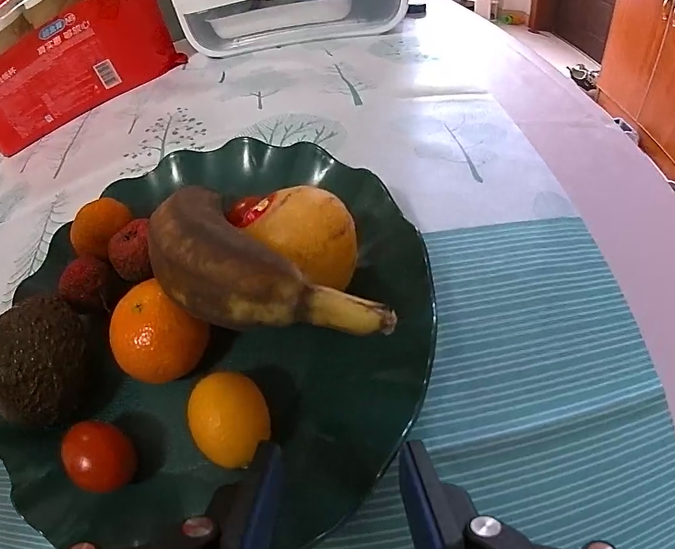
the avocado at pixel (x=36, y=361) depth value (mm) = 133
the tabletop at pixel (x=534, y=356) camera distance (mm) = 160
closer to camera (the green plate at pixel (x=404, y=356) vs pixel (x=481, y=211)) = green plate at pixel (x=404, y=356)
spatial distance the green plate at pixel (x=404, y=356) to the avocado at pixel (x=36, y=361) (mm) = 155
larger camera distance pixel (x=395, y=346) or pixel (x=560, y=243) = pixel (x=560, y=243)
more remote of pixel (x=495, y=260) and pixel (x=443, y=116) = pixel (x=443, y=116)
pixel (x=646, y=156) camera depth (mm) = 245
